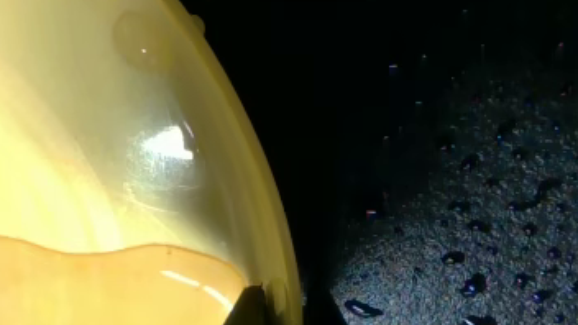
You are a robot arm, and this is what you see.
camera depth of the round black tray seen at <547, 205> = 3.4 inches
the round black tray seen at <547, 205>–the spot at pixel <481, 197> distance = 0.4 inches
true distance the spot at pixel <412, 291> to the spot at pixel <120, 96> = 2.4 inches
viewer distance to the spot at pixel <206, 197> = 3.5 inches
